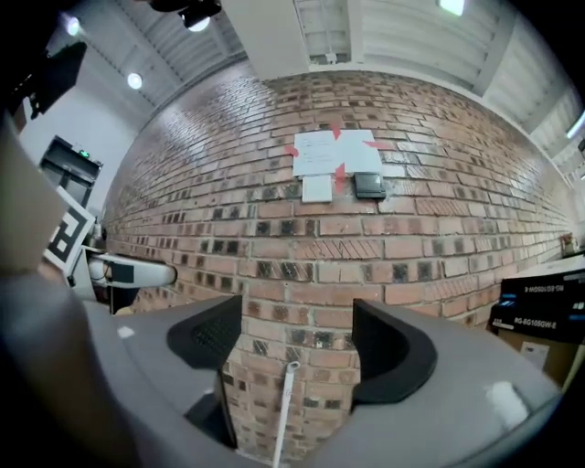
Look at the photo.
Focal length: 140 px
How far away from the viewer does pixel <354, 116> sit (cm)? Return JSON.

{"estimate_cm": 45.4}

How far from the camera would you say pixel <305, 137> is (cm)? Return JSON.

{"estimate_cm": 47.1}

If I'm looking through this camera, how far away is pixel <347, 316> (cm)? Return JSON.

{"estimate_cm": 30.6}

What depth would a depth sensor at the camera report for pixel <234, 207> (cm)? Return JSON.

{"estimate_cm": 46.5}

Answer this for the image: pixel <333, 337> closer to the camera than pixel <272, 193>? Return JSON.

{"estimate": true}

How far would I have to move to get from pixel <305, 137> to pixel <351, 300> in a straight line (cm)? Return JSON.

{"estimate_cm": 56.6}

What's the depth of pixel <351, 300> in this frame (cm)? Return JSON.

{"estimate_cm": 31.5}

